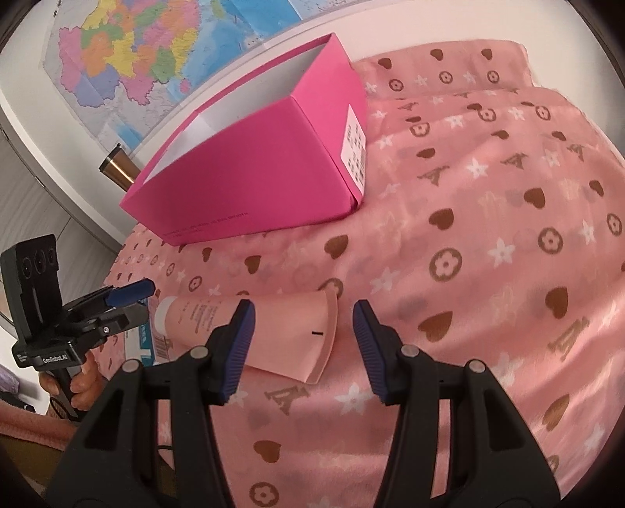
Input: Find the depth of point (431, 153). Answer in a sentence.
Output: From where the picture was taken, point (431, 153) is about 0.178 m away.
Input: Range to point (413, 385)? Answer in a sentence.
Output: From the look of it, point (413, 385) is 0.058 m from the camera.
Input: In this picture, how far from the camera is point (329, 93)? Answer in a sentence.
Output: In this image, the depth of point (329, 93) is roughly 0.151 m.
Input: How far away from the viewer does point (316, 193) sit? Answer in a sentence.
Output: The camera is separated from point (316, 193) by 0.170 m.
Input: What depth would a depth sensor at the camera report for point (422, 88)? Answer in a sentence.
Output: The camera is separated from point (422, 88) by 0.258 m.
